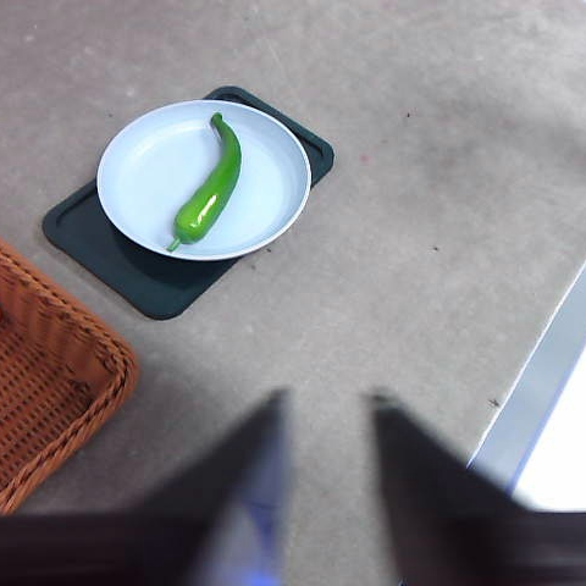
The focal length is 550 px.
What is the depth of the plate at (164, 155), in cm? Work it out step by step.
Real size ~ 20.0 cm
Opposite edges: (98, 180), (309, 180)
Size in the image = 309 - 98 = 211 px
Depth = focal length * real size / size in the image = 550 * 20.0 / 211 = 52.1 cm
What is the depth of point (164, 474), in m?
0.426
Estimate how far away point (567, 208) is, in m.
0.600
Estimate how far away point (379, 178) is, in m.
0.595
